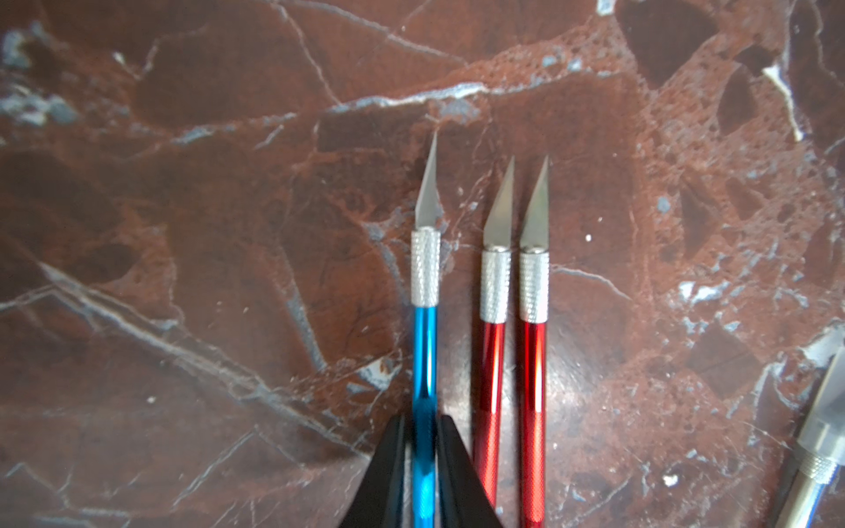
1. For the bare blue-handled carving knife seen at x=424, y=357, give the up-or-down offset from the gripper's boresight in the wrist image. No need to be exact. Tell me briefly.
2 centimetres up.
